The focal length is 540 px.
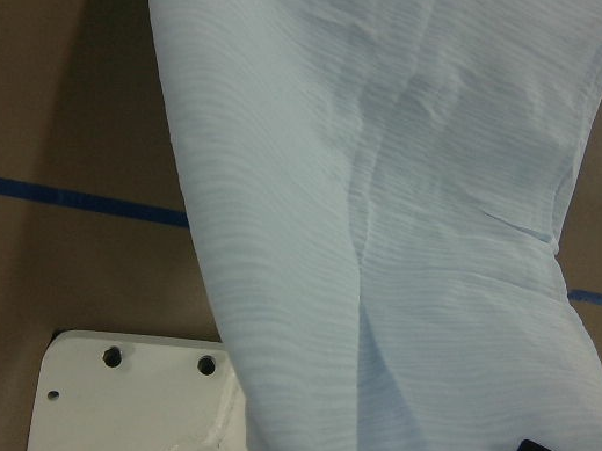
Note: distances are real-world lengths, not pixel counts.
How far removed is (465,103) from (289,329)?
253 millimetres

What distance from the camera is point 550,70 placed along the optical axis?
0.40m

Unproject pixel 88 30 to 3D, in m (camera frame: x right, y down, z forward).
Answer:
(-0.116, -0.106, 0.292)

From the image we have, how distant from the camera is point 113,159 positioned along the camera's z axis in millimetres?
309

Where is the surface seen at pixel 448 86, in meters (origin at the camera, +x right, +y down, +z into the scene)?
(0.098, -0.093, 0.366)

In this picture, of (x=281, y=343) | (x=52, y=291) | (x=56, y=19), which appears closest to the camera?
(x=281, y=343)

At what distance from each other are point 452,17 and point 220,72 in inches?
7.83

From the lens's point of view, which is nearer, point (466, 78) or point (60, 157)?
point (60, 157)

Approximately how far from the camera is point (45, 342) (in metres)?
0.32

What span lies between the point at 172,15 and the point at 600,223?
15.12 inches

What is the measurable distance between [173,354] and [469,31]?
0.29 m

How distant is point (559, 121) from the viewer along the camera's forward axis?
41.3 centimetres

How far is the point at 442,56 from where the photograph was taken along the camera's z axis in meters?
0.36

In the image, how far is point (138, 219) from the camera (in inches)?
12.67

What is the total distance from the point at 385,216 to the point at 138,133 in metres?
0.17

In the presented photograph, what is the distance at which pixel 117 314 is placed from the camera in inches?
13.00

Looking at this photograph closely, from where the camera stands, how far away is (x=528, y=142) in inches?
15.91

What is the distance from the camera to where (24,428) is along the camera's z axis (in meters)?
0.33

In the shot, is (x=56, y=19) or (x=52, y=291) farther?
(x=52, y=291)

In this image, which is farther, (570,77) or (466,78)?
(570,77)

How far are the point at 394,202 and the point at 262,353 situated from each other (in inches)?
8.64

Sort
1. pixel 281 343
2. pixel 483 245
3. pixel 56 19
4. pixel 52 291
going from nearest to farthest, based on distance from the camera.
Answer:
1. pixel 281 343
2. pixel 56 19
3. pixel 52 291
4. pixel 483 245

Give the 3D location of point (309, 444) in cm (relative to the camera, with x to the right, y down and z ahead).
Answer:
(0.2, 6.4, 15.7)
